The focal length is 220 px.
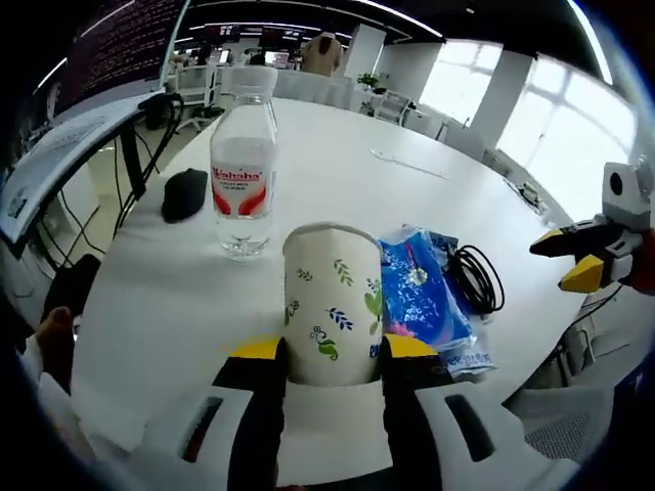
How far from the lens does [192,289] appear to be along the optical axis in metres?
0.17

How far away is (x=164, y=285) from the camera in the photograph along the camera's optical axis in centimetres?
15.9

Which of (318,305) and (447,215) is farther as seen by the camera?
(447,215)

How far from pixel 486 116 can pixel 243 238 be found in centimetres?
357.5

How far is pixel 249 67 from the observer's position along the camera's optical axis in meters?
0.10

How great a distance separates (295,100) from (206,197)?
0.86 m

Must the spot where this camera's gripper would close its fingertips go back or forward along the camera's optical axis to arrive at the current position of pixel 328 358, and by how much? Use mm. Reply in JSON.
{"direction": "back", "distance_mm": 38}

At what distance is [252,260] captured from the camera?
213 mm

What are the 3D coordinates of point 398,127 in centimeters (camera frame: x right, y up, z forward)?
(34.0, 61.6, 99.0)

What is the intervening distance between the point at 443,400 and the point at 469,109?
13.016ft

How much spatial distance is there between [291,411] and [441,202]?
0.48 m

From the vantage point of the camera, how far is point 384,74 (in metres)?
4.36

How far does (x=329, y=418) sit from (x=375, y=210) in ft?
0.95

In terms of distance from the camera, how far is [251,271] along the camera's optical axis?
0.667ft

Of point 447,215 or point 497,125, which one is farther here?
point 497,125

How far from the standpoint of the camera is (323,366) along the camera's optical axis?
0.09 meters

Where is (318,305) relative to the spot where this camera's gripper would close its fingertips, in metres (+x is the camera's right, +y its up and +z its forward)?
(-0.004, 0.023, -0.029)

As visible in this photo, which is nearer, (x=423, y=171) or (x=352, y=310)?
(x=352, y=310)

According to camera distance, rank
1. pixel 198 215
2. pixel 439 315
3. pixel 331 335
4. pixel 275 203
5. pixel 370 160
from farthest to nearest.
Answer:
pixel 370 160
pixel 275 203
pixel 198 215
pixel 439 315
pixel 331 335

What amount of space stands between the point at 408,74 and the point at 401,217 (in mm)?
5384

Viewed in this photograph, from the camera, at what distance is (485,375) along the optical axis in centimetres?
17.3

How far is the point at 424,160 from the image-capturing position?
2.133ft

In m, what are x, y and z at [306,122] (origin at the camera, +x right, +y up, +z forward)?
(-0.088, 0.386, 0.605)

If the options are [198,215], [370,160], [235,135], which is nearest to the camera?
[235,135]

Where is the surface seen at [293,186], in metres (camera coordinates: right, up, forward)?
(-0.064, 0.089, 0.324)

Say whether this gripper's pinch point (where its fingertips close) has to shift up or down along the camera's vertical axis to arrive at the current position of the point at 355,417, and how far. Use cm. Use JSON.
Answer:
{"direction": "down", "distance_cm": 8.9}

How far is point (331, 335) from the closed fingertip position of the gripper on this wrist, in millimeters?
36
